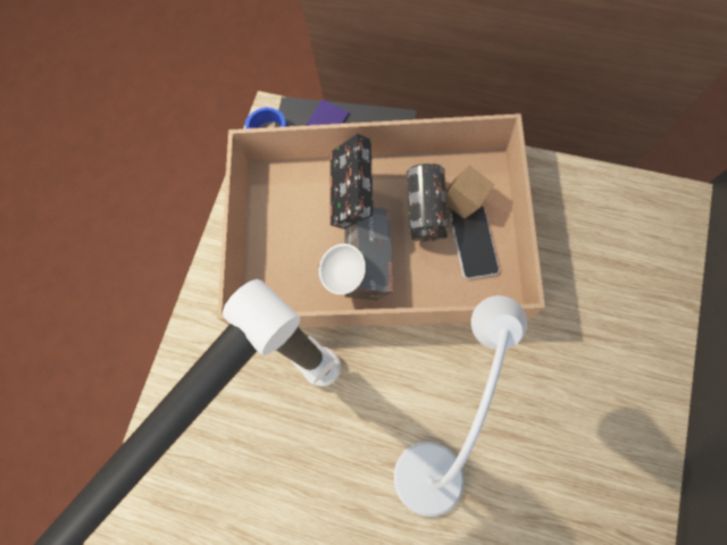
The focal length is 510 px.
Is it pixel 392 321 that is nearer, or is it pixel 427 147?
pixel 392 321

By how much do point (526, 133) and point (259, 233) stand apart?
3.297 ft

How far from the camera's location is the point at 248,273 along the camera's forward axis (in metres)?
1.090

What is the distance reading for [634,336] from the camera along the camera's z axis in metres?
1.002

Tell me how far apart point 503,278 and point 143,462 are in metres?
0.751

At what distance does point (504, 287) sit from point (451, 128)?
349mm

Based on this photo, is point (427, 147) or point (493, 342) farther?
point (427, 147)

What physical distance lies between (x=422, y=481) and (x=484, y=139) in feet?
2.336

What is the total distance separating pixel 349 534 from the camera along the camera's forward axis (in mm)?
935

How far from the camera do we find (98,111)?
7.553 feet

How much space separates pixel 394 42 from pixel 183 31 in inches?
56.75

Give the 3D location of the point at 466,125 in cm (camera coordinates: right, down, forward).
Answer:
(21.2, -30.4, 104.6)

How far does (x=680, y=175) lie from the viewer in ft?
6.664

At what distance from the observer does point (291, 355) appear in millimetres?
696

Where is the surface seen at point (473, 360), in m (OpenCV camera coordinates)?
(0.218, 0.175, 1.010)

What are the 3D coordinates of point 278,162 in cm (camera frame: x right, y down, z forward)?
(-19.4, -25.1, 116.1)

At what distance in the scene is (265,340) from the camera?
522 mm

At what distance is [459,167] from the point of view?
112.8 cm

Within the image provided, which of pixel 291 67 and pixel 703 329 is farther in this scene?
pixel 291 67

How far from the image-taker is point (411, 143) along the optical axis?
1110 mm

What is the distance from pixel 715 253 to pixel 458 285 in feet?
1.659

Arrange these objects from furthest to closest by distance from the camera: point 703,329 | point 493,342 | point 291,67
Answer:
point 291,67 > point 703,329 > point 493,342

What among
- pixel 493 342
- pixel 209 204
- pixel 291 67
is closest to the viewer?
pixel 493 342
